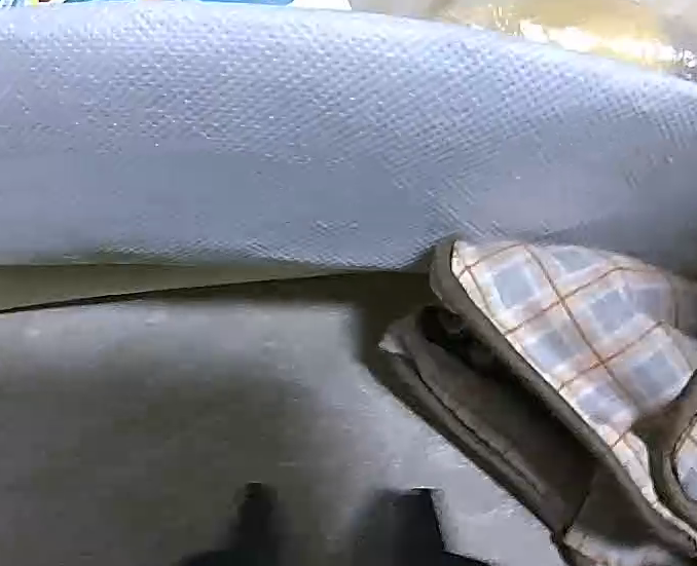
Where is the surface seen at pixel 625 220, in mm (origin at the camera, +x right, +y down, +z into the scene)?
(56, -14, 121)

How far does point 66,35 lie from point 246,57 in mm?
27

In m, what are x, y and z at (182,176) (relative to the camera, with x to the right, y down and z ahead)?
(-0.029, -0.019, 0.106)

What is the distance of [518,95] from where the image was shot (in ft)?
0.301

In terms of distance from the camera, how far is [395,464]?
0.431 feet

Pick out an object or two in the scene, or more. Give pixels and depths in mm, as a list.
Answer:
- bin (327, 138): 100 mm

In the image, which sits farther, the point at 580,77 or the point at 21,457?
the point at 21,457

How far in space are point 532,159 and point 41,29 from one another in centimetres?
8.1

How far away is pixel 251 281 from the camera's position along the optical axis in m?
0.168

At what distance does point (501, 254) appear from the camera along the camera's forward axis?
0.390ft

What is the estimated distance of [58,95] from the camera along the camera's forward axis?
0.293ft

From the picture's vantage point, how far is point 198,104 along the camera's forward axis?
9.3cm

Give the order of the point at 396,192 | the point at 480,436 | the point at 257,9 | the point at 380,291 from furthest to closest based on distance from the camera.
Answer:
the point at 380,291, the point at 480,436, the point at 396,192, the point at 257,9

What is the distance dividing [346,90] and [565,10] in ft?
0.300

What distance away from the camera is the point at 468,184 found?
0.360 ft

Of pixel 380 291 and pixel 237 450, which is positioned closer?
pixel 237 450

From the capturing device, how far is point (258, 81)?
90 millimetres
